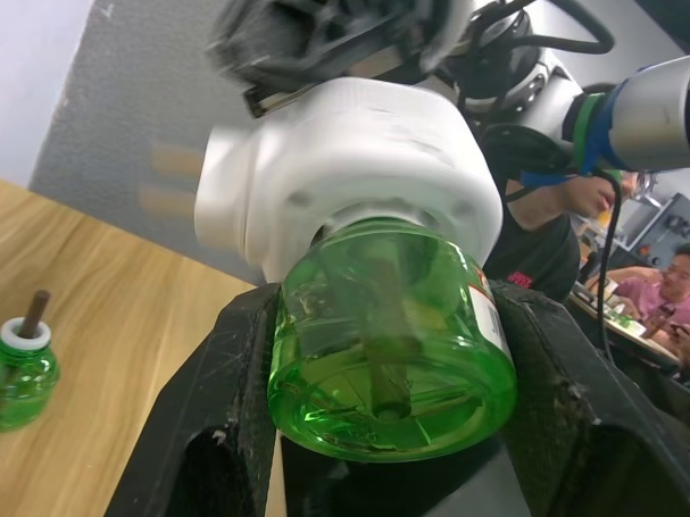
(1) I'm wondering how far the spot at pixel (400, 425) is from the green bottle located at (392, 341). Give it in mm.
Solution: 21 mm.
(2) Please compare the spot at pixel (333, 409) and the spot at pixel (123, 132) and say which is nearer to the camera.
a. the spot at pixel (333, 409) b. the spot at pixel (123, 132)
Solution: a.
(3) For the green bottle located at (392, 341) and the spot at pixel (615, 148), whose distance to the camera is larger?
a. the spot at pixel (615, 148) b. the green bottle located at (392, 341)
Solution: a.
